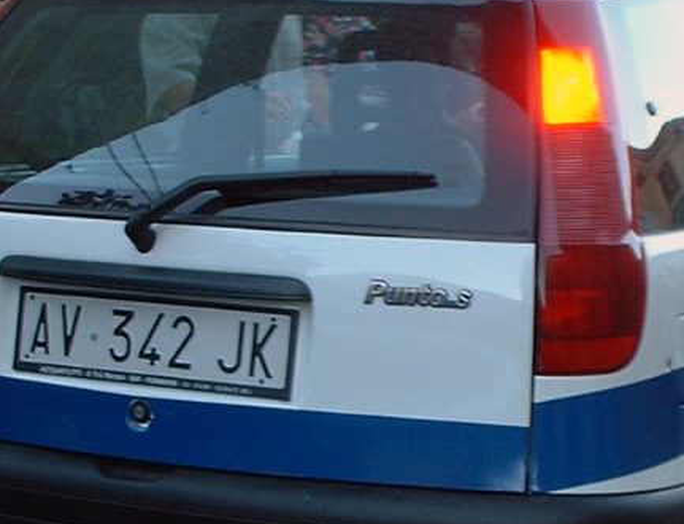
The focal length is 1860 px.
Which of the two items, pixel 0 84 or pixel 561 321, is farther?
pixel 0 84

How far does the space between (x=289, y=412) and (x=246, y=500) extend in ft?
0.54

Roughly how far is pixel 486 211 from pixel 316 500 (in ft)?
1.82

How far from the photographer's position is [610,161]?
3.14m

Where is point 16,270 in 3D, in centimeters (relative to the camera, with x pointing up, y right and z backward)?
(-2, -58, -339)

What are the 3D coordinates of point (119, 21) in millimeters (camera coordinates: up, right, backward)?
(462, -426, -3631)

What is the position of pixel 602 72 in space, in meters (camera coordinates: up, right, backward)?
(0.33, 0.45, -3.21)

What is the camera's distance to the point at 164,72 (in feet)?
11.7

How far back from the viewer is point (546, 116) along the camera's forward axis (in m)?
3.15

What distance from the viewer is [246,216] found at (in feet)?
10.6

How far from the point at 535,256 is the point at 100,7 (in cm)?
110

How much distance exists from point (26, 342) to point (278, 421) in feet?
1.78

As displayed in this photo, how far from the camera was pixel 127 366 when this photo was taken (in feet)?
10.7

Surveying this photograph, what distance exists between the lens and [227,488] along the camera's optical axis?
314 cm

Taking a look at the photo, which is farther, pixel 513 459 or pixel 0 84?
pixel 0 84

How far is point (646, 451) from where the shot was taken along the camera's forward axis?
10.2 ft

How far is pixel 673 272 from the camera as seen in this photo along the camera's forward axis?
3210 millimetres

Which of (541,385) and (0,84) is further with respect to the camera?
(0,84)

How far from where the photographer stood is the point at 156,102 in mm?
3524

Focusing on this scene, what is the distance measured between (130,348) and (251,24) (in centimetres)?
64

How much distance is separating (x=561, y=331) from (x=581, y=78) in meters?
0.46
